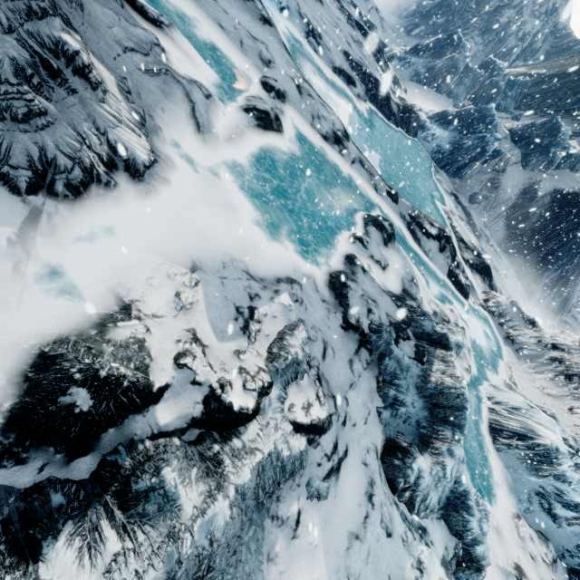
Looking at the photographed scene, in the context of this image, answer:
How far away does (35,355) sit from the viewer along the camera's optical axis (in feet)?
8.39

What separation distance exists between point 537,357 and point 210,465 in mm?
18174

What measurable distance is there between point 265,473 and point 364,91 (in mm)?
21417

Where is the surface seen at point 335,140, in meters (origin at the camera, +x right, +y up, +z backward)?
(1.62, 5.26, -10.23)

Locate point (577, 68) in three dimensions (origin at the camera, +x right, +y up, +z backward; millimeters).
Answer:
(38912, 29966, -39219)

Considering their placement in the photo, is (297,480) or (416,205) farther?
(416,205)

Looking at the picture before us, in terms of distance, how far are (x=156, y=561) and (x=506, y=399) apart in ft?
37.1

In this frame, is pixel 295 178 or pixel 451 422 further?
pixel 295 178

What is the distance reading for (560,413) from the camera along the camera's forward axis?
1304 centimetres

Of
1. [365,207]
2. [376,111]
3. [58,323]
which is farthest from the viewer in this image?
[376,111]

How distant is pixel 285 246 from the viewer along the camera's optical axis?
19.9 ft

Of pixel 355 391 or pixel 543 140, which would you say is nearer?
pixel 355 391

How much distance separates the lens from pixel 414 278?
383 inches

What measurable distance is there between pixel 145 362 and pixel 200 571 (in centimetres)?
179

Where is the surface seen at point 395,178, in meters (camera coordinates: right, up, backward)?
(5.72, 6.01, -15.71)

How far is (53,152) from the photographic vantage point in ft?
10.6

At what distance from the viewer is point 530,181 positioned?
3091 centimetres

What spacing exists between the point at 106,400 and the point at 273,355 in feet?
6.93

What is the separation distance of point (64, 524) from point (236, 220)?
438 cm

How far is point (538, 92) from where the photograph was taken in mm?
40062

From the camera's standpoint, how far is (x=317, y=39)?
14953 mm

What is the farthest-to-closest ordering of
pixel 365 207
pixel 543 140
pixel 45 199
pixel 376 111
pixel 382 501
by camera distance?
pixel 543 140, pixel 376 111, pixel 365 207, pixel 382 501, pixel 45 199

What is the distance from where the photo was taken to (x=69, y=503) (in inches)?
85.2
